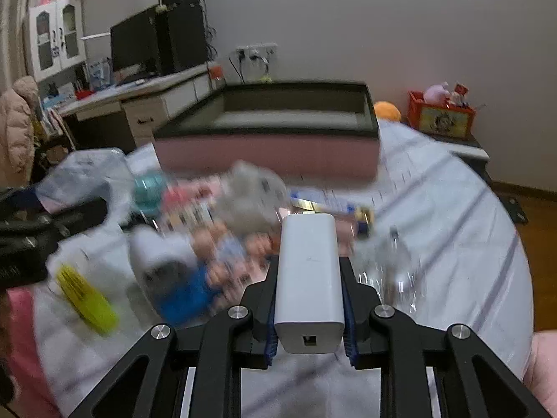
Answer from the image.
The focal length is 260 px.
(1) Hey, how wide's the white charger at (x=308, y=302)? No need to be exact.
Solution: 1 inch
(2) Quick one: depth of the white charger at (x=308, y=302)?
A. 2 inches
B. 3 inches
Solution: B. 3 inches
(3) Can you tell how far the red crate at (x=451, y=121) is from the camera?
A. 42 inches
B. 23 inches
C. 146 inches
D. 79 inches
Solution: A. 42 inches
